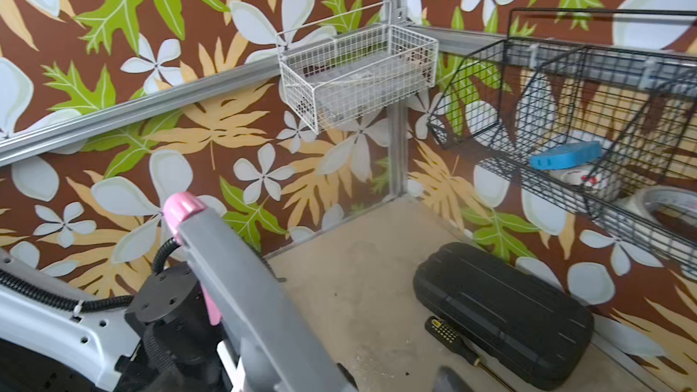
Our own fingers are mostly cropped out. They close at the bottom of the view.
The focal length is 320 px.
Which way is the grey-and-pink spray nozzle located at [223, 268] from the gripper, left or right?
left

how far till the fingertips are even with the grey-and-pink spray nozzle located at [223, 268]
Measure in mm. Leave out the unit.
13

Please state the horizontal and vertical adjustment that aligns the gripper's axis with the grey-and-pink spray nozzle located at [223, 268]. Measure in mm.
left: 24; up: 31

